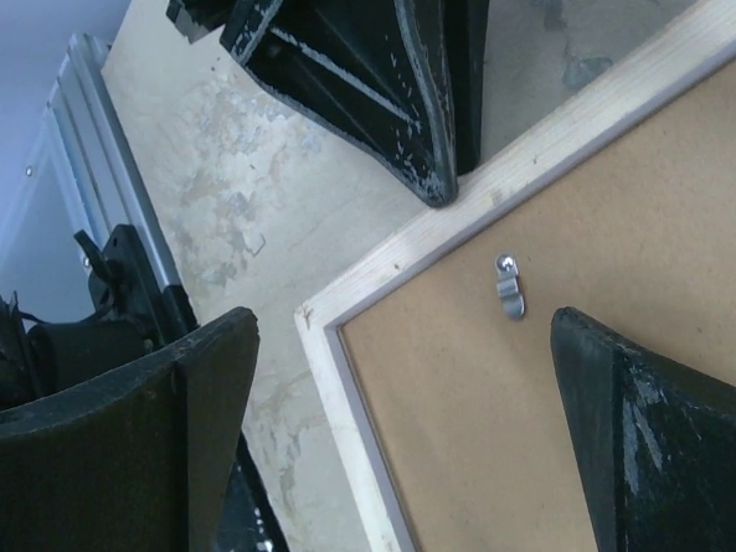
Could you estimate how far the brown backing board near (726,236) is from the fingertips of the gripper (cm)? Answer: The gap is 9.0 cm.
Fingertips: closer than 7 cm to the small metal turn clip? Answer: Yes
